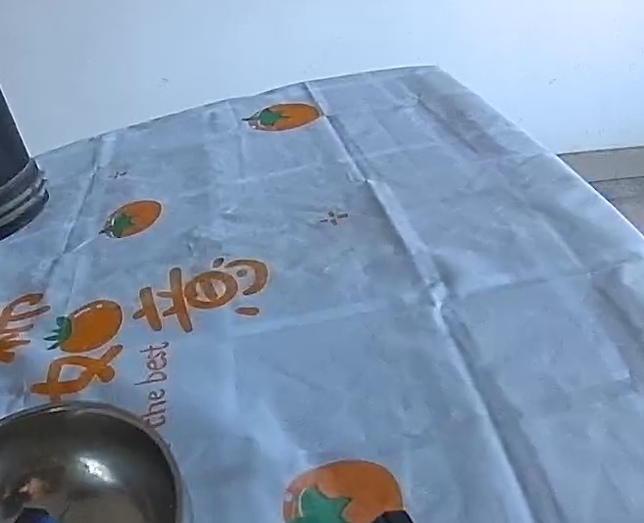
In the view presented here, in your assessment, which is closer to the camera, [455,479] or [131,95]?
[455,479]

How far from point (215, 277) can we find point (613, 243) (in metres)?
0.277

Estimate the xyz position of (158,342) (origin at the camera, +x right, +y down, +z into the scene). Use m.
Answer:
(-0.100, 0.049, 0.358)

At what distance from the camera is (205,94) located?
179.2 cm

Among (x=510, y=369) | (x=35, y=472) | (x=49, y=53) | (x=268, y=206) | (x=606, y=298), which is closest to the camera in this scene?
(x=35, y=472)

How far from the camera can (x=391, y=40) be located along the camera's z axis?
1783 millimetres

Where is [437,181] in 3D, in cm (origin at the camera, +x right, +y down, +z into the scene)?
(9.4, -6.6, 48.2)

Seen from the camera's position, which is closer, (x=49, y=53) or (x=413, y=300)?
(x=413, y=300)

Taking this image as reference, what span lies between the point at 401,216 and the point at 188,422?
0.224 m

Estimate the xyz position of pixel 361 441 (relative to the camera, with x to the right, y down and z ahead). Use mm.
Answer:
(20, 84, 278)

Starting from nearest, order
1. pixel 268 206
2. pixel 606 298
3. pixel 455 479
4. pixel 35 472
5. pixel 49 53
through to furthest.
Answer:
pixel 35 472, pixel 455 479, pixel 606 298, pixel 268 206, pixel 49 53

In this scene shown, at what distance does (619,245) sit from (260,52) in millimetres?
1547

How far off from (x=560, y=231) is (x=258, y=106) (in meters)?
0.418

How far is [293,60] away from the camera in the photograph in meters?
1.779

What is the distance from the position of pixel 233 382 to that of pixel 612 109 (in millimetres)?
2098

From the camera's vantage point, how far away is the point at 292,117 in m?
0.652

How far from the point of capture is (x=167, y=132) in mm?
678

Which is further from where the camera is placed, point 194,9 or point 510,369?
point 194,9

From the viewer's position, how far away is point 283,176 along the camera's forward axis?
20.71 inches

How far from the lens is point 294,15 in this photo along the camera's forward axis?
5.601 feet

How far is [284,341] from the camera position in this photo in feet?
1.129

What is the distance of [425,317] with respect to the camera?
34.6 centimetres

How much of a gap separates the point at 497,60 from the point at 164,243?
169.1 centimetres
